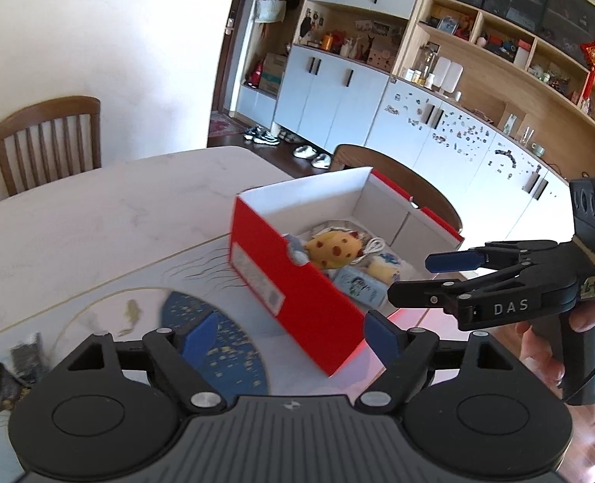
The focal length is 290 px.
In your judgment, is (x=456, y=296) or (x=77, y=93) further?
(x=77, y=93)

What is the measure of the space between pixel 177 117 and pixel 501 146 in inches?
71.62

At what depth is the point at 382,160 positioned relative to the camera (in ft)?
2.66

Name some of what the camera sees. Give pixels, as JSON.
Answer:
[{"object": "dark snack packet", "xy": [19, 370]}]

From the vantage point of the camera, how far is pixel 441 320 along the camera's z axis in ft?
1.33

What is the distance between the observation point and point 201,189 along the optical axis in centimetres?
50.2

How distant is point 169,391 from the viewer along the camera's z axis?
0.07 metres

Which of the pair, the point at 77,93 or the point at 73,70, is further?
the point at 77,93

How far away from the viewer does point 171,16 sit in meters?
0.80

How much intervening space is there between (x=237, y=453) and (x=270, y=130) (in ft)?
9.50

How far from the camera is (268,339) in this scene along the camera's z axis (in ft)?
1.04

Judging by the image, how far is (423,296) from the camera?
176 mm

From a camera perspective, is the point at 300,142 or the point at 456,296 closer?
the point at 456,296

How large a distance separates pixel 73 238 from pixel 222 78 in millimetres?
3043

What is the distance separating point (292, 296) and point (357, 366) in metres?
0.12

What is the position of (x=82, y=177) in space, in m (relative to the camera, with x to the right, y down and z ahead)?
(-0.412, -0.125, 0.435)

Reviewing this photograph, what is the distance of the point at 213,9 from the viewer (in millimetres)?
886

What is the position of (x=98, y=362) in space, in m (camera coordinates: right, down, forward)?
(-0.067, 0.041, 0.075)
